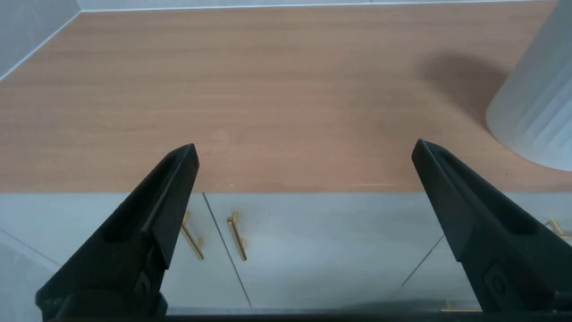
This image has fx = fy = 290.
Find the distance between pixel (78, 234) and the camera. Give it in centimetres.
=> 48.5
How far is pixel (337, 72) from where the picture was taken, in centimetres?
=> 53.1
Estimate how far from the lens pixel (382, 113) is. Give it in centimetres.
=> 45.5
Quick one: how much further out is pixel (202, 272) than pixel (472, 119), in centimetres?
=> 24.2
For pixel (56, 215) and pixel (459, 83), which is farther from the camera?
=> pixel (459, 83)
